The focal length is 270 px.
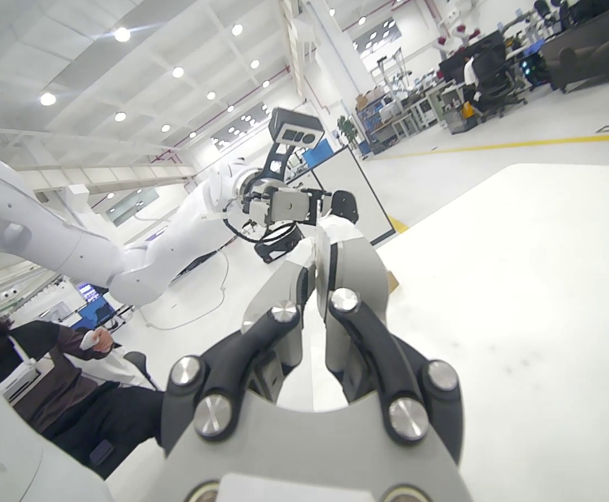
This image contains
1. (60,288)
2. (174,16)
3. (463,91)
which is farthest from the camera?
(60,288)

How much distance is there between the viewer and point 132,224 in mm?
5341

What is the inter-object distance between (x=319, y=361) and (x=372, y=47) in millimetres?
7050

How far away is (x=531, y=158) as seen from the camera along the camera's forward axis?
200.1 cm

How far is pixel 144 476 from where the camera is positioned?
1.411 m

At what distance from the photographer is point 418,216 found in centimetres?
226.7

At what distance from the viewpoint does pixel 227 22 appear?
12.077ft

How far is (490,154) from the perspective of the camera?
256.4cm

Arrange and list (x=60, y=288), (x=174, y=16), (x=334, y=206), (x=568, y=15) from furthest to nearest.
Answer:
(x=60, y=288), (x=174, y=16), (x=568, y=15), (x=334, y=206)

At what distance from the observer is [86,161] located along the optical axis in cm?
463.9

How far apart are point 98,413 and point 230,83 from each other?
5950 millimetres

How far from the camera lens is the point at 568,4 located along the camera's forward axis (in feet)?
7.616

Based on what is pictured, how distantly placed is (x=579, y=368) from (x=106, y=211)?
695.1cm

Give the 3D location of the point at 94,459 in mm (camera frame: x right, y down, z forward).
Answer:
(-732, 736, 870)

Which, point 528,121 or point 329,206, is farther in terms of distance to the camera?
point 528,121

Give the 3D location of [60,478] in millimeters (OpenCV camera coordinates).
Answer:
(-305, 287, 298)

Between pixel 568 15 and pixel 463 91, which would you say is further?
pixel 463 91

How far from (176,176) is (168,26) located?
3272 mm

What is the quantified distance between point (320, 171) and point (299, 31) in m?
3.386

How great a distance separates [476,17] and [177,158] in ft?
23.507

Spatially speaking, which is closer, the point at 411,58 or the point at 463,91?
the point at 463,91

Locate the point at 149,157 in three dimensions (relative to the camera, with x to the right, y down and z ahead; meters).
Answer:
(-3.548, -2.161, 5.824)

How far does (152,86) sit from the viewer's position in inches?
157.99
